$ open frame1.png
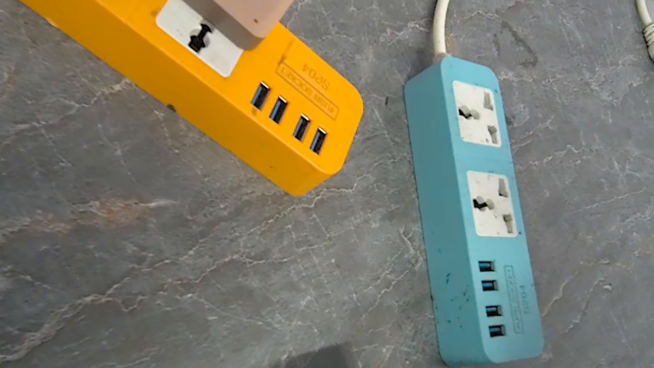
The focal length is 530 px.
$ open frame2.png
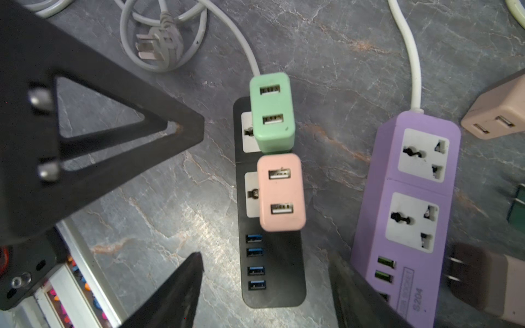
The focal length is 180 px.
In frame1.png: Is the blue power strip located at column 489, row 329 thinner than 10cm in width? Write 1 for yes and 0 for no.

1

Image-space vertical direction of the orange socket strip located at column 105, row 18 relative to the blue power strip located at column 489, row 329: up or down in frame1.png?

up

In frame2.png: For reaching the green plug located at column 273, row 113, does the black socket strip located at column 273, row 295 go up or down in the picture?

up

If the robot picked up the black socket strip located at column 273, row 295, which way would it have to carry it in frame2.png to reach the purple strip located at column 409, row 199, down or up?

up

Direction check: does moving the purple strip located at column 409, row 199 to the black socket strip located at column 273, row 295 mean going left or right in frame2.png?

left

